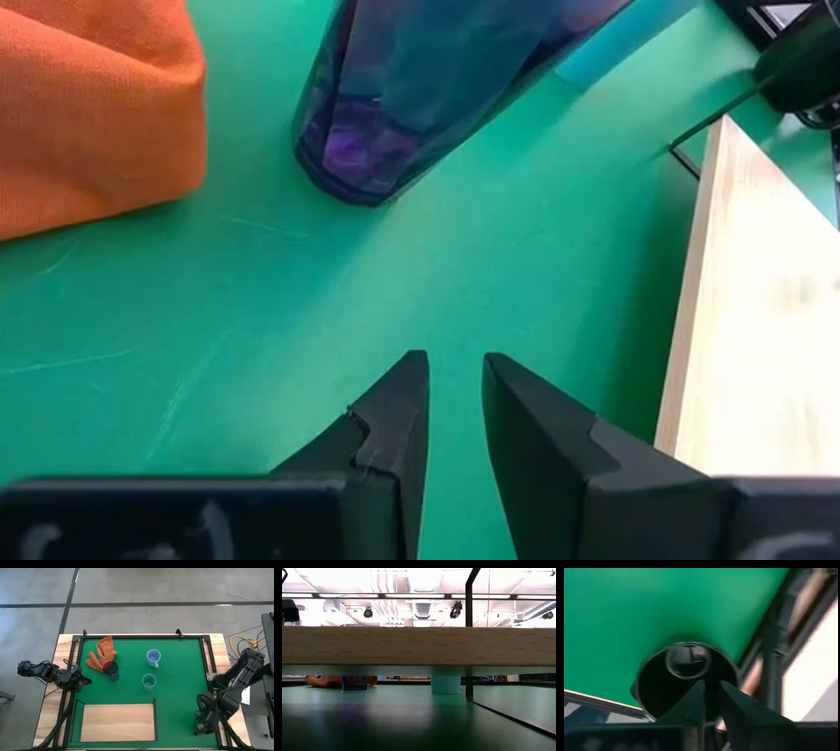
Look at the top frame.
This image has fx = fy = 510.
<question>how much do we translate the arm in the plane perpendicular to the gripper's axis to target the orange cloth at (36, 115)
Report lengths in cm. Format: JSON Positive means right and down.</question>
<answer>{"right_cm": -11.4, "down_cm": -5.2}</answer>
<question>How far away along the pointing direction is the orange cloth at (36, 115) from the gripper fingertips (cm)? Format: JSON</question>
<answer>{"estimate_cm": 4.8}</answer>
